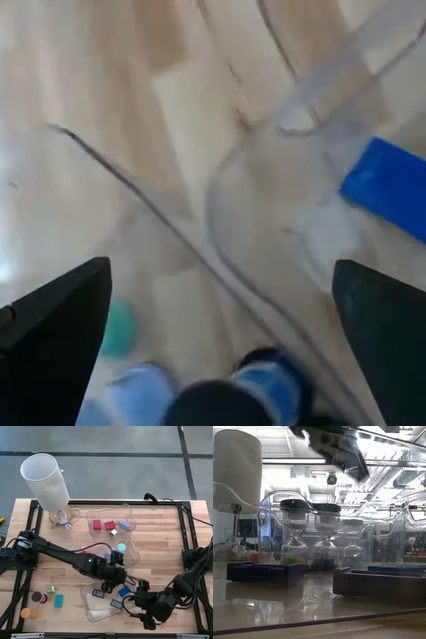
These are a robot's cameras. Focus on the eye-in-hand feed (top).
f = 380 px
How far ahead of the fingertips, along the approach axis, is the flat blue rectangle at column 416, row 194?
In the gripper's forward direction, the gap from the tips to the flat blue rectangle at column 416, row 194 measures 91 mm.
How far to the side of the end effector does the flat blue rectangle at column 416, row 194 lie?
The left-right offset of the flat blue rectangle at column 416, row 194 with respect to the end effector is 105 mm to the right.
